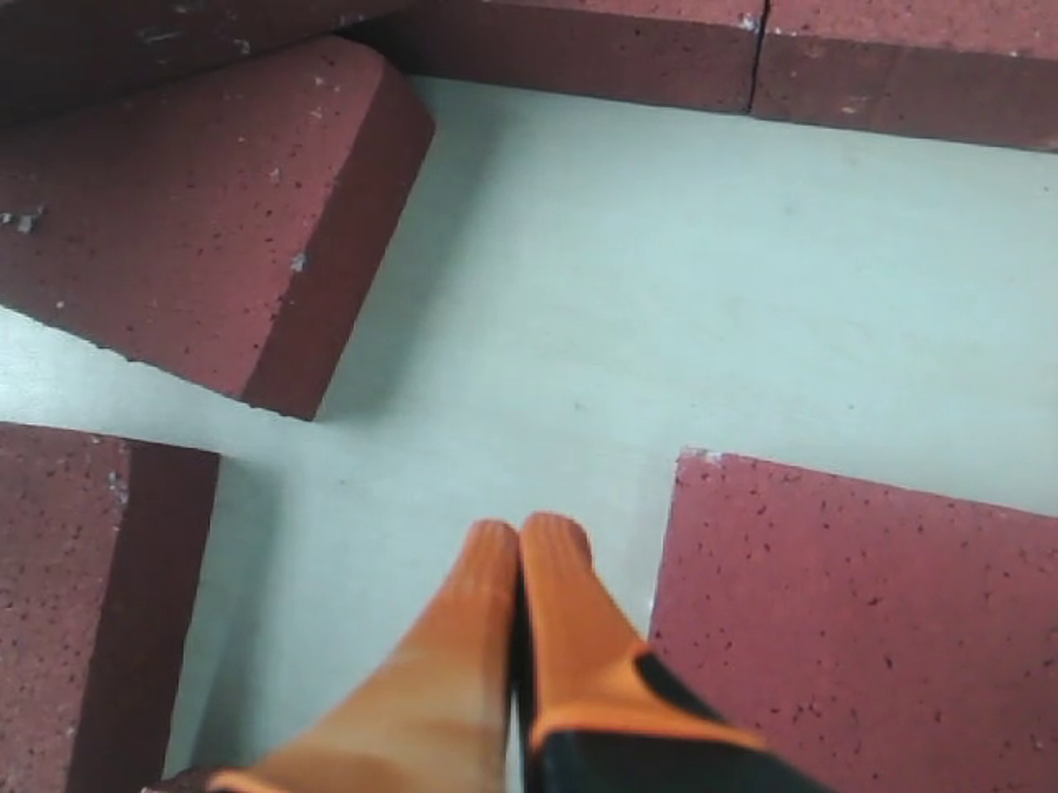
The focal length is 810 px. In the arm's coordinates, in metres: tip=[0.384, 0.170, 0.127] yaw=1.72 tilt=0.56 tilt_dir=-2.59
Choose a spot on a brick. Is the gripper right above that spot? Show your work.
Brick: at (210, 235)
Where the gripper would land: (620, 530)
Gap right in the picture: about -0.124 m
Gap up in the picture: about 0.089 m
Picture right, in the arm's axes = (cos(yaw), sin(yaw)) = (cos(1.72), sin(1.72)) = (-0.149, 0.989)
Picture up, in the arm's axes = (-sin(yaw), cos(yaw)) = (-0.989, -0.149)
Move = gap right * picture right + gap up * picture up = -0.124 * (-0.149, 0.989) + 0.089 * (-0.989, -0.149) = (-0.070, -0.136) m
New position = tip + move = (0.384, 0.170) + (-0.070, -0.136) = (0.314, 0.034) m
Length of the move = sqrt((-0.070)^2 + (-0.136)^2) = 0.153 m
Lined up (within 0.02 m)? 0.153 >= 0.02, so no
